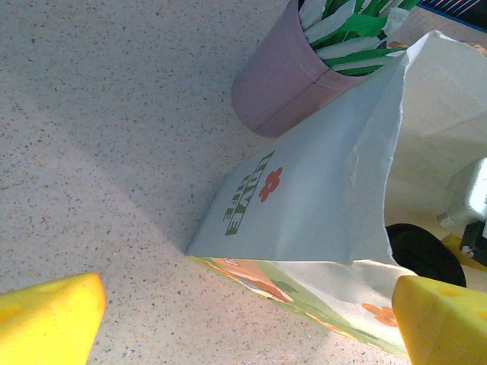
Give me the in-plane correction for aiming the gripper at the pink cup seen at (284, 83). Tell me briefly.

Shift 3.5 cm right and 2.8 cm up.

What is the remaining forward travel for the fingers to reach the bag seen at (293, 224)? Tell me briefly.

It's 4.0 cm.

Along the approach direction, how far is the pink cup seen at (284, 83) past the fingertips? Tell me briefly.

Estimated 23.3 cm.

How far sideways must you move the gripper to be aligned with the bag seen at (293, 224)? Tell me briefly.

2.0 cm right, approximately.

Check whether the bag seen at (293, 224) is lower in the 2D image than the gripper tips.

No.

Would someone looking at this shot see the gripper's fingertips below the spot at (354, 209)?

Yes.

